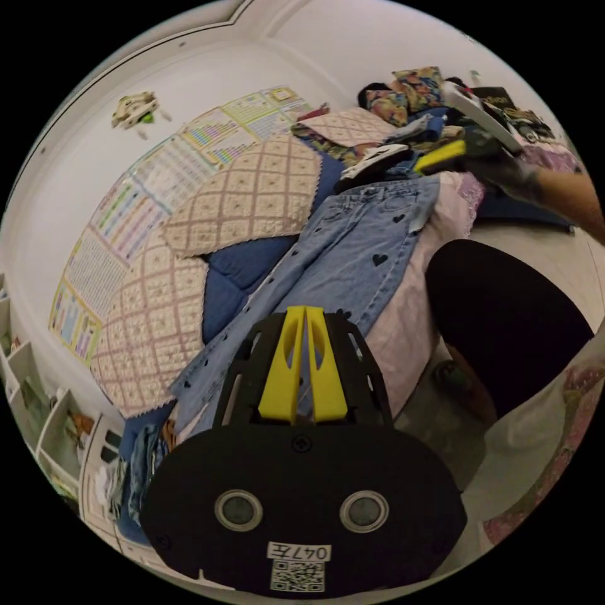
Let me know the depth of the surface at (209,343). 78.7 centimetres from the camera.
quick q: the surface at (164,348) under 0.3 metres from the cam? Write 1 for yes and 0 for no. 0
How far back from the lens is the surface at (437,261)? 29.7 centimetres or so.
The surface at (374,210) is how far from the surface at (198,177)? It comes to 134.6 centimetres.
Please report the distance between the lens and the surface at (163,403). Roughly 68.1 centimetres.
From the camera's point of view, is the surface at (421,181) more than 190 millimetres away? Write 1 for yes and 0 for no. 1
